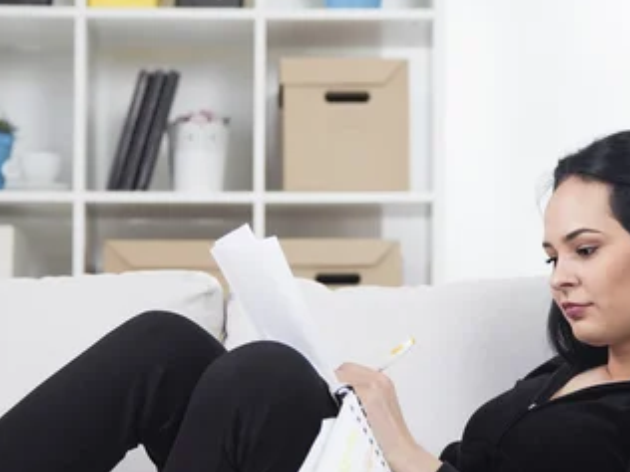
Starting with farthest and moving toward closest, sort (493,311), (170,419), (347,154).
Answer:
1. (347,154)
2. (493,311)
3. (170,419)

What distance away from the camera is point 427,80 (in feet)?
11.8

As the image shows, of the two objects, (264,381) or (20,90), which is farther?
(20,90)

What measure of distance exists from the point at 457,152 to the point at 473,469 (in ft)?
6.17

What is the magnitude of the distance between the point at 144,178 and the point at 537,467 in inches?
74.8

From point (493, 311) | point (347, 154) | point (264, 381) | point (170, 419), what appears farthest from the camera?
point (347, 154)

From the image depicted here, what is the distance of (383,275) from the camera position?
3236 mm

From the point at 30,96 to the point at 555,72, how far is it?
1295mm

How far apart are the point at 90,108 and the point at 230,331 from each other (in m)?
1.62

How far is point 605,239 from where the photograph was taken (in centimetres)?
165

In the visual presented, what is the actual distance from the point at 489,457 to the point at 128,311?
57 cm

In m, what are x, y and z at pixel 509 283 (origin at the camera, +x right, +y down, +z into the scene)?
(0.27, 0.07, 1.99)

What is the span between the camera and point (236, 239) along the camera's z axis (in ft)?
4.32

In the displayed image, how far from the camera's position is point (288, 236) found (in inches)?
141

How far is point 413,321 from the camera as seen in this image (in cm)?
198

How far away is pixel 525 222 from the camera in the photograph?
137 inches

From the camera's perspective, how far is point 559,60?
3523mm

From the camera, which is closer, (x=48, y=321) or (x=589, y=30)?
(x=48, y=321)

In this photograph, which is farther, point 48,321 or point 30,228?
point 30,228

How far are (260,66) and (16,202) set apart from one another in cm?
63

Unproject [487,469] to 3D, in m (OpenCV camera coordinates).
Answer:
(0.21, 0.28, 1.71)

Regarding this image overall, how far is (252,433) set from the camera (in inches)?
51.5

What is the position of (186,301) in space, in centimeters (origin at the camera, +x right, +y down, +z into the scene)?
(-18, 9, 204)
